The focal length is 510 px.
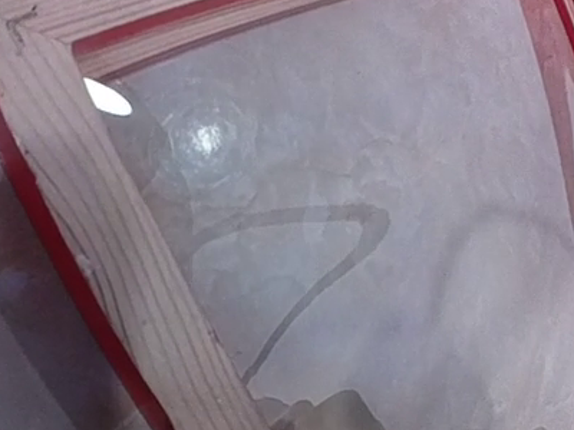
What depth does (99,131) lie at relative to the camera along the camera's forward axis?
0.253 feet

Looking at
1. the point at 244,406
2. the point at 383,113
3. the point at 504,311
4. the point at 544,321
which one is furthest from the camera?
the point at 544,321

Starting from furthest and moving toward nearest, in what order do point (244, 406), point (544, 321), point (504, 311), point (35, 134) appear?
point (544, 321) → point (504, 311) → point (244, 406) → point (35, 134)

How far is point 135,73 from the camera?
0.332 ft

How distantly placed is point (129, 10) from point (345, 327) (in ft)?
0.303

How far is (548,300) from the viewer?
21.3cm

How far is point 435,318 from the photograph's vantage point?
0.511 ft

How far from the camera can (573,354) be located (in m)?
0.233

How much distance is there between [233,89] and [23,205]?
0.187ft

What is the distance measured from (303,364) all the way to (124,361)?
47 millimetres

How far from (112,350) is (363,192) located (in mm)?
80

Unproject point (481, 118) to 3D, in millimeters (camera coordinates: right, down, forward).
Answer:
(76, -38, 186)

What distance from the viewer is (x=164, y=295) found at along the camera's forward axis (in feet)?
0.275

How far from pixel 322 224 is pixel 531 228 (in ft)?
0.409

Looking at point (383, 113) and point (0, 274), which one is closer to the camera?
point (0, 274)

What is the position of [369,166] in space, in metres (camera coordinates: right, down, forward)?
(0.023, -0.014, 0.142)

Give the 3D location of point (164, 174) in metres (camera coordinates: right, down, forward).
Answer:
(-0.025, -0.009, 0.103)

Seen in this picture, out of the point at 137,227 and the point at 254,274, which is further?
the point at 254,274

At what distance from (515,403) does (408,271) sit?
96mm

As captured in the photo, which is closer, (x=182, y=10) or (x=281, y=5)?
(x=182, y=10)

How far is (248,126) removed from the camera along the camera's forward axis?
0.118 meters

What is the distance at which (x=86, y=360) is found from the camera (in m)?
0.090

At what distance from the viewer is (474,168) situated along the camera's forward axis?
0.178 m
